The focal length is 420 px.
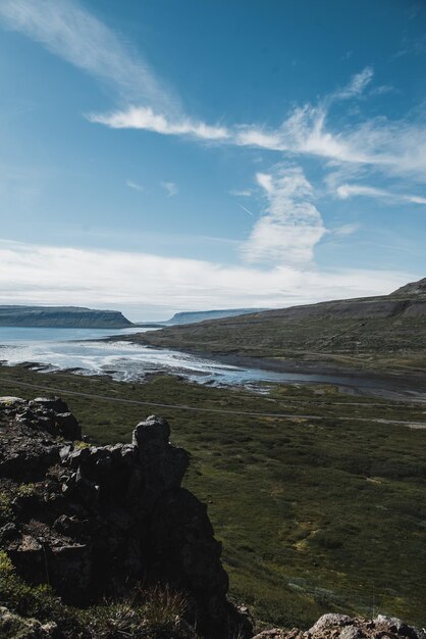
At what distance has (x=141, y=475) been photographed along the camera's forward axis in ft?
56.0

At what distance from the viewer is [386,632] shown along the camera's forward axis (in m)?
11.7

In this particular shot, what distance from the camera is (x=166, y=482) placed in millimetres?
17734

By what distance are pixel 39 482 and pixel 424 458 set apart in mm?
61065

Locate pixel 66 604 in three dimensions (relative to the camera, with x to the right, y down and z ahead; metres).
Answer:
(-4.05, 7.89, 11.50)

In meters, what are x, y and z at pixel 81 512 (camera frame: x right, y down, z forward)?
(-4.63, 6.78, 14.56)

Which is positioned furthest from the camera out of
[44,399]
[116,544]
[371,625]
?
[44,399]

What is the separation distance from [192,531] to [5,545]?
7332 mm

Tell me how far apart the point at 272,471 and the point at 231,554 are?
25.6m

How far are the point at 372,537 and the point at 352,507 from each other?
21.0 feet

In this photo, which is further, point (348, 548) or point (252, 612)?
point (348, 548)

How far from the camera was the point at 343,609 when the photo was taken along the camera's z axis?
24.7 meters

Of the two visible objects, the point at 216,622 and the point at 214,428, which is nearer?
the point at 216,622

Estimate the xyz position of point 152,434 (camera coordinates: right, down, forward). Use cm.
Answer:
(-270, 511, 1850)

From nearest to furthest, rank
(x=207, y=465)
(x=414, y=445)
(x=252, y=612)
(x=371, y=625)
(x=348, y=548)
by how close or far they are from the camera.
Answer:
(x=371, y=625)
(x=252, y=612)
(x=348, y=548)
(x=207, y=465)
(x=414, y=445)

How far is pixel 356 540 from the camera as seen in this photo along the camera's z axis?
36406 mm

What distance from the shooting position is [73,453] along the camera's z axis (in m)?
17.0

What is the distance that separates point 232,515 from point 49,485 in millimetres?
29237

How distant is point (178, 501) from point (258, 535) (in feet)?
75.6

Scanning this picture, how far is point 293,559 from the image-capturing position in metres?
32.8

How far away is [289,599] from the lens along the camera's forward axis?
928 inches

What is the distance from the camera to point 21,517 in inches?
546

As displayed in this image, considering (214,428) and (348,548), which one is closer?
(348,548)
